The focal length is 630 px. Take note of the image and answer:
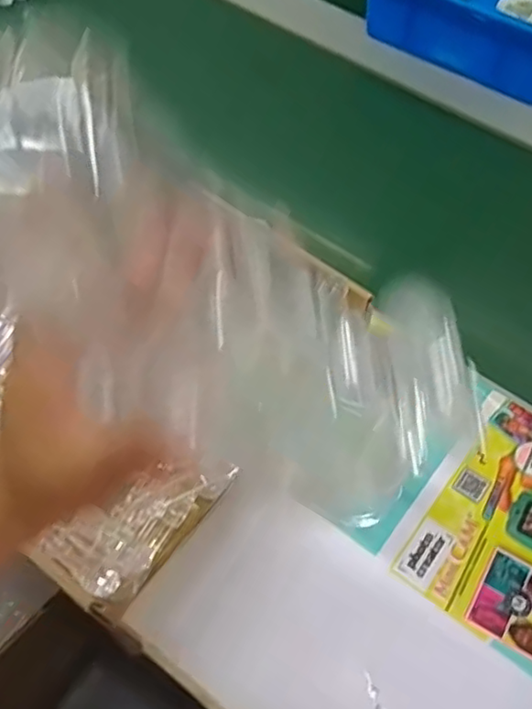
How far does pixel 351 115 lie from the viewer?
932 millimetres

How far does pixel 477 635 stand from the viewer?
432mm

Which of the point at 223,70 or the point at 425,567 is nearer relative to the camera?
the point at 425,567

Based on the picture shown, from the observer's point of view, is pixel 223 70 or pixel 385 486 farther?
pixel 223 70

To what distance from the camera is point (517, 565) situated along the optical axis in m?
0.45

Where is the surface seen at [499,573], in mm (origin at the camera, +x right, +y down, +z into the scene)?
(174, 163, 452)

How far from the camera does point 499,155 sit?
0.91m

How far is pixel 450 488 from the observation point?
48.6cm

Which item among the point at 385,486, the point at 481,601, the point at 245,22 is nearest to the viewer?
the point at 481,601

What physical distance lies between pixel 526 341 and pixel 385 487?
1.789 feet

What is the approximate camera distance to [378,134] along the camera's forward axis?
93.9 centimetres

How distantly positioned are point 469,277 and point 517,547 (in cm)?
58.1

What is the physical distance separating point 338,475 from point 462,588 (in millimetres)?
125

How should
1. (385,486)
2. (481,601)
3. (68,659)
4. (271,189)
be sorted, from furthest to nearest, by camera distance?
1. (271,189)
2. (68,659)
3. (385,486)
4. (481,601)

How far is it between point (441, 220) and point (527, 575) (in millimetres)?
638

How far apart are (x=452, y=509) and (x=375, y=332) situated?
0.16 meters

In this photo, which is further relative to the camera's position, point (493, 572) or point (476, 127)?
point (476, 127)

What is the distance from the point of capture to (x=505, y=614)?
0.44 meters

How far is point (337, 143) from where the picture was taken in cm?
95.0

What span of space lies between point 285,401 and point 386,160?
57.2cm

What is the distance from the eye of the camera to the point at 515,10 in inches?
32.17

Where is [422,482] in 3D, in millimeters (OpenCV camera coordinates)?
(124, 101, 489)

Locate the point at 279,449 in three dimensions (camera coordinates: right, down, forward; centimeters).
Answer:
(1.2, 7.7, 50.7)
